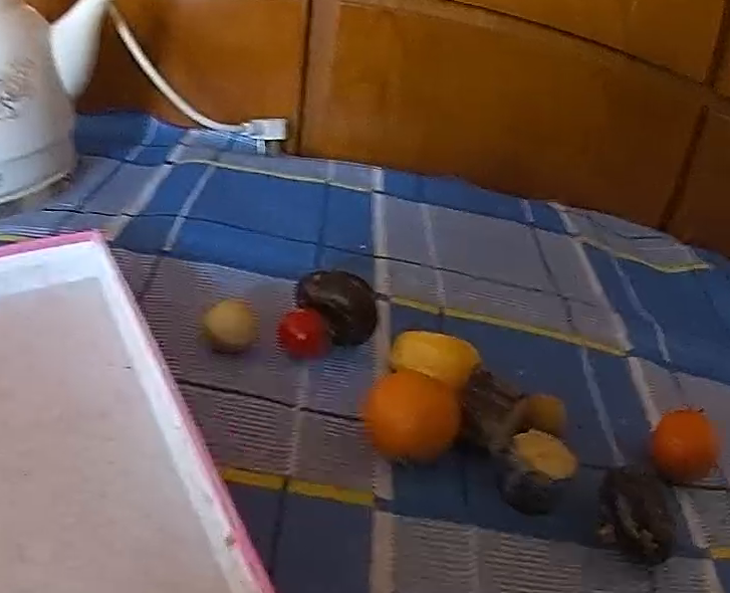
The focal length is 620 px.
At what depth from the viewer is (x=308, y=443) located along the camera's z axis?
0.861 feet

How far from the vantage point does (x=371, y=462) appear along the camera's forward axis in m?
0.261

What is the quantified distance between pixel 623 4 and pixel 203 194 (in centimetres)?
42.1

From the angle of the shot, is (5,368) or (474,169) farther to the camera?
(474,169)

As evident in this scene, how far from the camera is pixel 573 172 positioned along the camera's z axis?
0.590m

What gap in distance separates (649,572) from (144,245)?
0.336 m

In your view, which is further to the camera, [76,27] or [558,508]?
[76,27]

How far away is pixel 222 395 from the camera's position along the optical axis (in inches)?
10.79

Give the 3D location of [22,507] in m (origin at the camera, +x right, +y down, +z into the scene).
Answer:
(-0.127, 0.077, 0.196)

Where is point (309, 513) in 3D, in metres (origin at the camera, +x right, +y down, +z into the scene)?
(-0.020, 0.084, 0.230)

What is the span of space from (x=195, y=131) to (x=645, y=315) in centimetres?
42.3

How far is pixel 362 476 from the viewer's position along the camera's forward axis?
0.832ft

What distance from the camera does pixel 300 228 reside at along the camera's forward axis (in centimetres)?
42.6

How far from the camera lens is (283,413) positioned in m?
0.275

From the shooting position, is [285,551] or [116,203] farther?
[116,203]

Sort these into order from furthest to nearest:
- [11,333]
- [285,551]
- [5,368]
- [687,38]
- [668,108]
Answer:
[668,108], [687,38], [11,333], [5,368], [285,551]

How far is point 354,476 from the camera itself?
253 mm

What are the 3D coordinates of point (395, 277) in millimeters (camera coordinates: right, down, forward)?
(20, -12, 398)

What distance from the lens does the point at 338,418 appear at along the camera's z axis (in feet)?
0.927

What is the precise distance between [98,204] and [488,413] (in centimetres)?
30.5

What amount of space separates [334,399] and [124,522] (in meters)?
0.120

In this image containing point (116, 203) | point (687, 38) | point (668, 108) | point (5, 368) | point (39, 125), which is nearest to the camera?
point (5, 368)

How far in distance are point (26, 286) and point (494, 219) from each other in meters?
0.365
